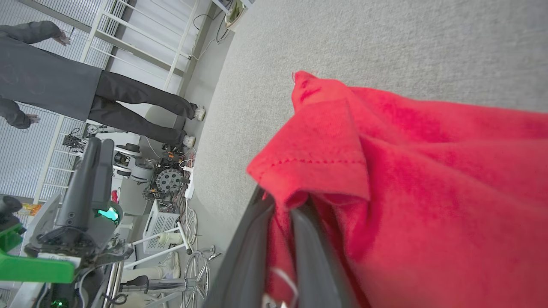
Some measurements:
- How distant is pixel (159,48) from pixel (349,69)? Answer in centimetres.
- Best guess: 261.3 cm.
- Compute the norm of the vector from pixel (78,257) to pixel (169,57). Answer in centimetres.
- Straight line: 254.9 cm.
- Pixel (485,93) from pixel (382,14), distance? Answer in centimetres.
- They're about 10.1 cm apart.
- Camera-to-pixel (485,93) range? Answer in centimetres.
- I'd estimate 10.1 cm.
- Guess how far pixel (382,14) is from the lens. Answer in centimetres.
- Roughly 16.0 cm.
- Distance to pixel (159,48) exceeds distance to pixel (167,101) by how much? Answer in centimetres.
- 50.5 cm farther.
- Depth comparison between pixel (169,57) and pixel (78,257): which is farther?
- Probably pixel (169,57).
